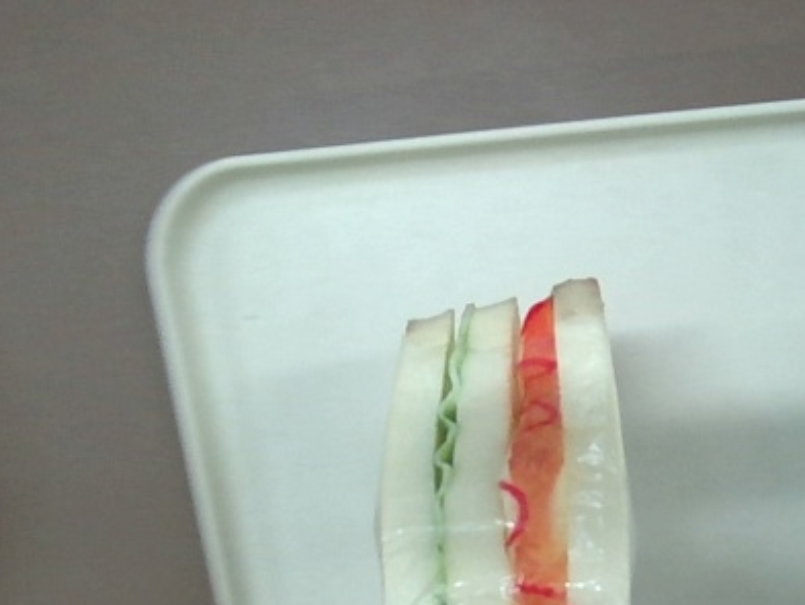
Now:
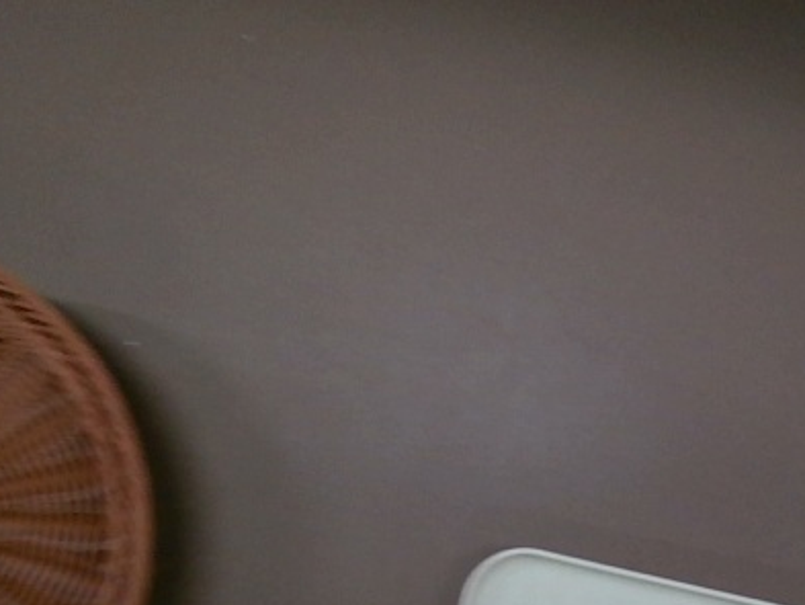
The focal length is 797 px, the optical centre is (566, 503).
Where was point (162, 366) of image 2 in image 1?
out of view
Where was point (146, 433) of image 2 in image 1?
out of view
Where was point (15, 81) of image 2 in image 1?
out of view
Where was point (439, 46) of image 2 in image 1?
out of view
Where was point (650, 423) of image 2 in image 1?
out of view
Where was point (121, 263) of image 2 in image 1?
out of view
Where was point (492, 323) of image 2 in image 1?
out of view
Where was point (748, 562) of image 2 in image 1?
[611, 56]
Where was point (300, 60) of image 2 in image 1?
out of view
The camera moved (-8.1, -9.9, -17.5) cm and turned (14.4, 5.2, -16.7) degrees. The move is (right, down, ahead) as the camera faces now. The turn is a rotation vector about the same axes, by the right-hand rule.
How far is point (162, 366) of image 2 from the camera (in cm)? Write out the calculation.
In image 1: out of view, so can't triangulate
Depth: about 43.8 cm
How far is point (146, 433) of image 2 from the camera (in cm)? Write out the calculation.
In image 1: out of view, so can't triangulate
Depth: about 43.7 cm
